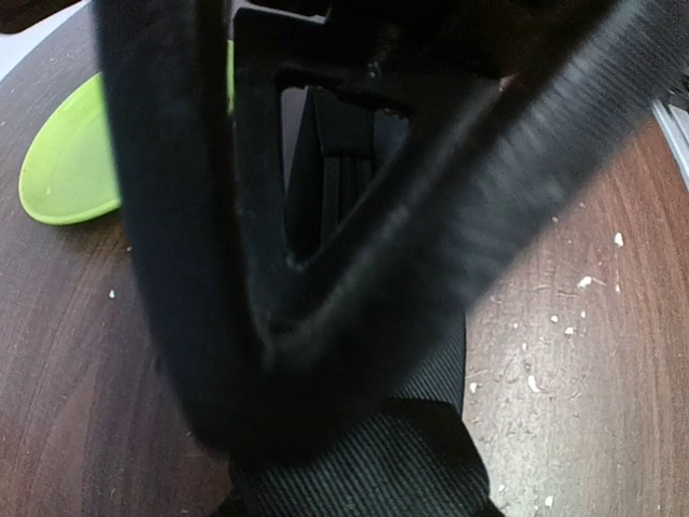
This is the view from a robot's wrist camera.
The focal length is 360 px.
[INFO] measured fingertip distance to the glossy green plate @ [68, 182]: 0.199 meters
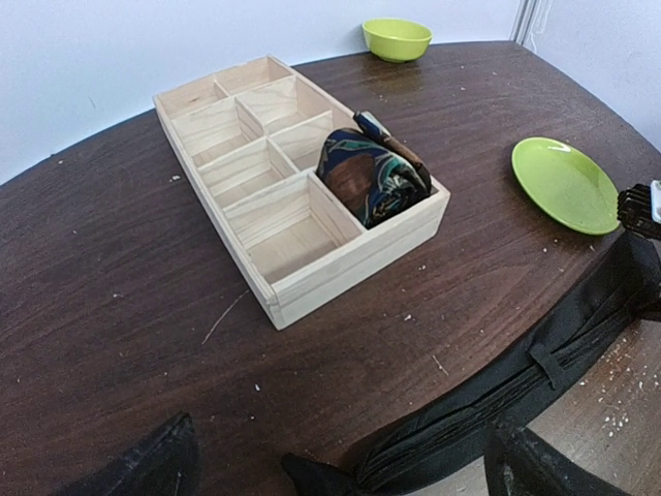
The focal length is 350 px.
[INFO] measured fingertip distance to the green plate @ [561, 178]: 0.397 meters
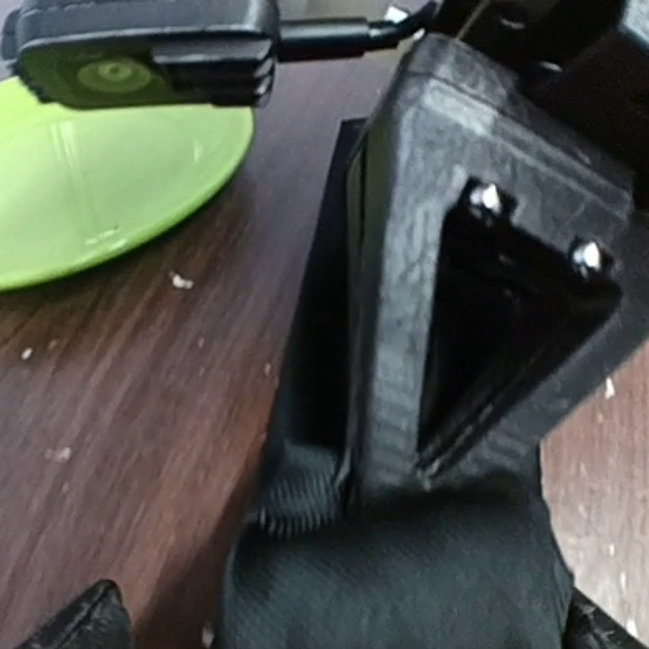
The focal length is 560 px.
[INFO] measured fingertip distance to the round lime-green plate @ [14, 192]: 0.181 meters
